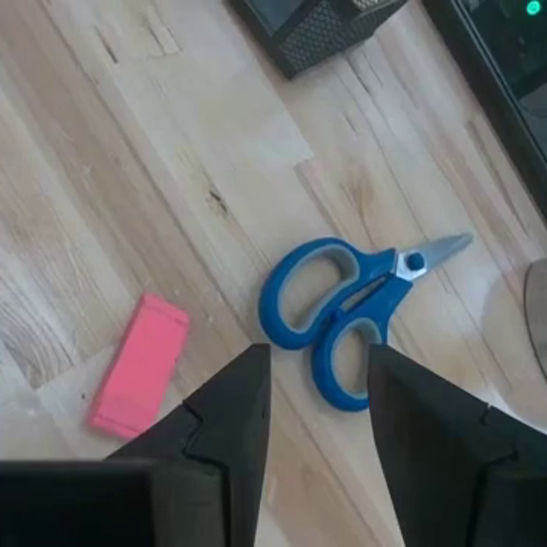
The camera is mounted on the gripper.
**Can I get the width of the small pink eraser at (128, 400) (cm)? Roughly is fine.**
Roughly 2 cm.

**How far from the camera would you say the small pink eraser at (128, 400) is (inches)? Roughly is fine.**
Roughly 6 in.

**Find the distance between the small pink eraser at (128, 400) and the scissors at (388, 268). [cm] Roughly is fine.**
Roughly 15 cm.

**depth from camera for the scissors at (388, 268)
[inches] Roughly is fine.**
Roughly 10 in.

